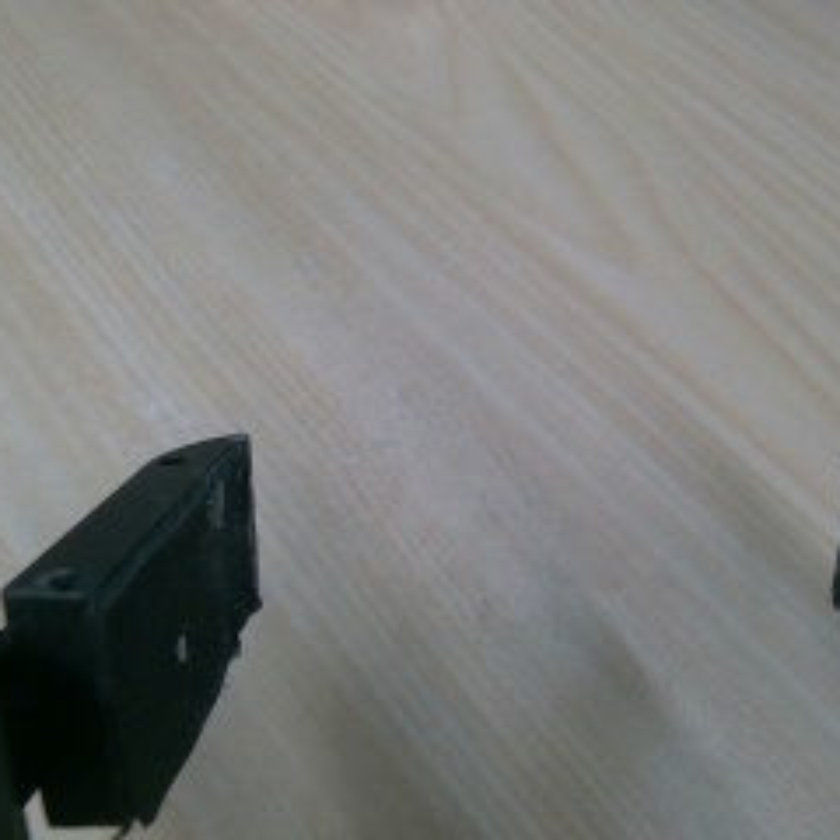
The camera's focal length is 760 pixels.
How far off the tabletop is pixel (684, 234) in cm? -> 0.0 centimetres
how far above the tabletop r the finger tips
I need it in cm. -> 2.6 centimetres
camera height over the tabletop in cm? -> 12.9 centimetres
